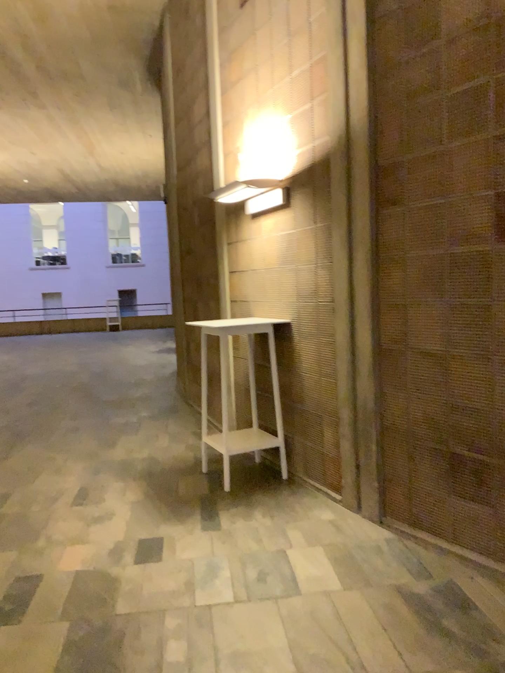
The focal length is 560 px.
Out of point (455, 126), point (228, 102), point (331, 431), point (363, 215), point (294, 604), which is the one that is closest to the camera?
point (294, 604)

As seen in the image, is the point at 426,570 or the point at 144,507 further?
the point at 144,507

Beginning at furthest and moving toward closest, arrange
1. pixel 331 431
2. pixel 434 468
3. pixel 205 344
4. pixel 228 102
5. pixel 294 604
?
pixel 228 102 → pixel 205 344 → pixel 331 431 → pixel 434 468 → pixel 294 604

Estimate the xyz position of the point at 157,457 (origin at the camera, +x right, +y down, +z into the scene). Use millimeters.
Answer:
(-772, 1059, 4625)

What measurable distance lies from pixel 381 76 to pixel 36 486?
3.54 meters

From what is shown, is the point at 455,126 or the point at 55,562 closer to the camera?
the point at 455,126

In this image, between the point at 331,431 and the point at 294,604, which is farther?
the point at 331,431

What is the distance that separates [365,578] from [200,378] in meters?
2.05

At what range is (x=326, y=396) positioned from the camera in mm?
3637

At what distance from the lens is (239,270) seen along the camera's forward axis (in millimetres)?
4789

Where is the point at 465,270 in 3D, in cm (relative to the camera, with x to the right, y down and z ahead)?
(103, -28, 268)

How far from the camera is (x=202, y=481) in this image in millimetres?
4031

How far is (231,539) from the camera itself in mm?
3152

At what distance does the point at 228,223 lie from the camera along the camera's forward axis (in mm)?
4938

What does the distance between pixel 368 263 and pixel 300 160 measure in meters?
0.92

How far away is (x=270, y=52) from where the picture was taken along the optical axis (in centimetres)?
399

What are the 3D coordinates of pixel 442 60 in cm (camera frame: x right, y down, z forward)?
(91, -129, 269)

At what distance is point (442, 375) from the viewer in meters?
2.86

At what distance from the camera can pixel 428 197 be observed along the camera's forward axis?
282 cm

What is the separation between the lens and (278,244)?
409 cm

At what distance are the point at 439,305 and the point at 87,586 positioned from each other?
2224 mm

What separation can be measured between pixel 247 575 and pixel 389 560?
2.39ft

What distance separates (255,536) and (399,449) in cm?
95
